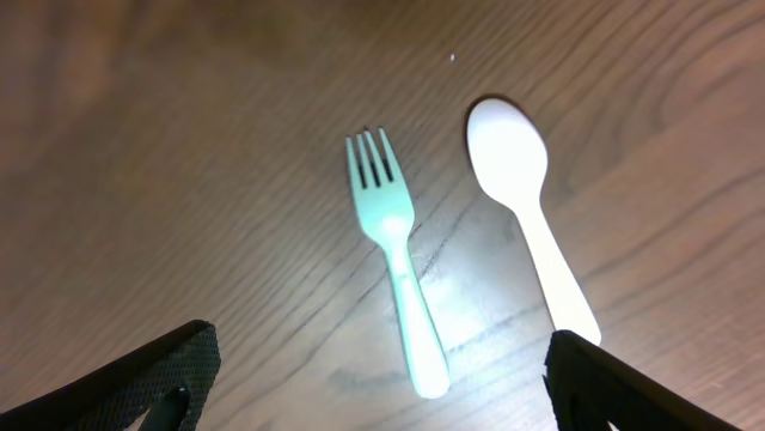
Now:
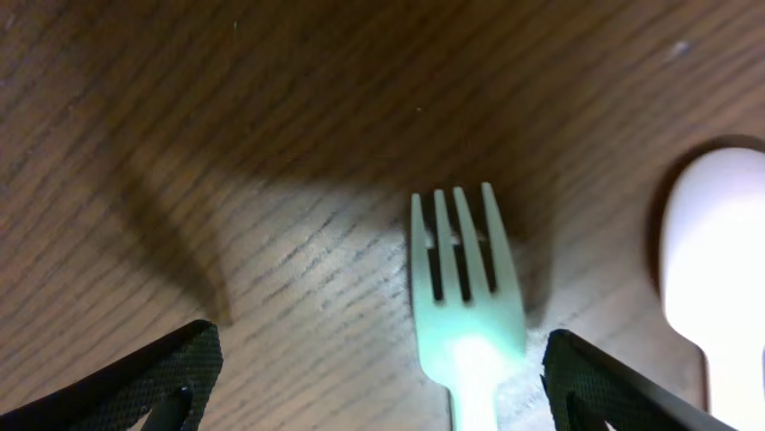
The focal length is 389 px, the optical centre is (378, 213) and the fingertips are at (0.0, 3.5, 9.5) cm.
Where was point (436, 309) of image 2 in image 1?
[364, 193]
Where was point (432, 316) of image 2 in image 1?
[362, 196]
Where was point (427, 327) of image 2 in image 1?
[361, 204]
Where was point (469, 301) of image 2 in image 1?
[379, 186]
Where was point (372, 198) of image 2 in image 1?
[326, 143]
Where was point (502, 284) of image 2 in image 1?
[395, 177]
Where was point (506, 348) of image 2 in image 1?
[405, 212]
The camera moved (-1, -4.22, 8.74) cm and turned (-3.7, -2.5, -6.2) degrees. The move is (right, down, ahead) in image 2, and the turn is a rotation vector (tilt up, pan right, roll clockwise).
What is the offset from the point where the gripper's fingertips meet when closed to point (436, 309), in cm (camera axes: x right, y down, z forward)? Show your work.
Same point in image 1: (364, 193)
Lens distortion: small
Without the rotation = (364, 193) rotated by (3.7, 2.5, 6.2) degrees = (385, 167)
Shift in y = 167 - 309 = -142 px
Pixels from centre = 167 - 213 = -46 px
Depth = (focal length * move down - pixels from centre * move ahead) / shift = (389 * (-4.22) - (-46) * 8.74) / (-142) = (-1641.58 - (-402.04)) / (-142) = -1239.54 / (-142) = 8.7 cm
Right of the camera = (x - centre x) * depth / focal length = (436 - 378) * 8.7 / 389 = 1.3 cm
Down from the camera = (y - centre y) * depth / focal length = (309 - 213) * 8.7 / 389 = 2.1 cm
Offset = (right, down, depth) - fingertips = (1.3, 2.1, 8.7) - (0.0, 3.5, 9.5) = (1.3, -1.4, -0.8) cm
Would the fingertips close on that exact spot? maybe
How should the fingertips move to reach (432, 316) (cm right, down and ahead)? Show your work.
Same point in image 1: (362, 196)
Lens distortion: small
Without the rotation = (362, 196) rotated by (3.7, 2.5, 6.2) degrees = (382, 170)
Shift in y = 170 - 316 = -146 px
Pixels from centre = 170 - 213 = -43 px
Depth = (focal length * move down - pixels from centre * move ahead) / shift = (389 * (-4.22) - (-43) * 8.74) / (-146) = (-1641.58 - (-375.82)) / (-146) = -1265.76 / (-146) = 8.7 cm
Right of the camera = (x - centre x) * depth / focal length = (432 - 378) * 8.7 / 389 = 1.2 cm
Down from the camera = (y - centre y) * depth / focal length = (316 - 213) * 8.7 / 389 = 2.3 cm
Offset = (right, down, depth) - fingertips = (1.2, 2.3, 8.7) - (0.0, 3.5, 9.5) = (1.2, -1.2, -0.8) cm
Would the fingertips close on that exact spot? maybe
